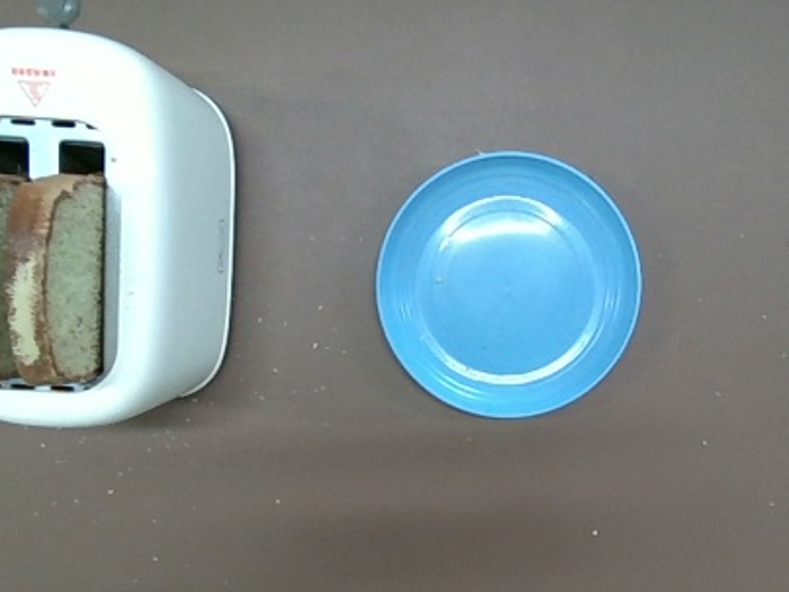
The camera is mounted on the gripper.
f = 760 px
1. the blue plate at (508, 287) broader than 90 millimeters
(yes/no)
Yes
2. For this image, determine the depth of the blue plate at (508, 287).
23.1 inches
